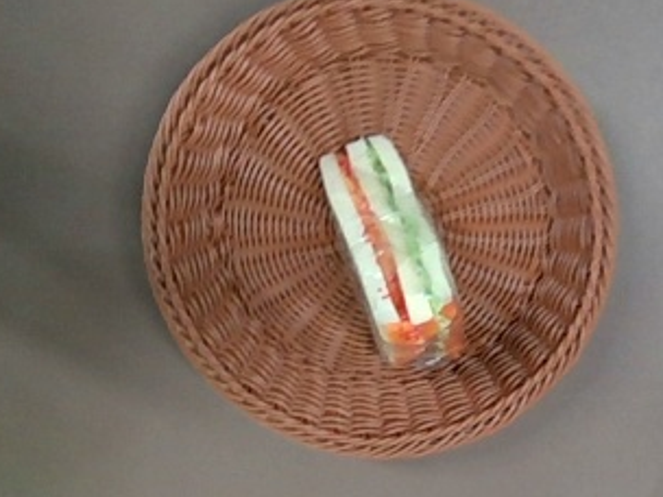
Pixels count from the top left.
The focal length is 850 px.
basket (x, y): (225, 216)
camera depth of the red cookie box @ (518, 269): not in view
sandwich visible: yes
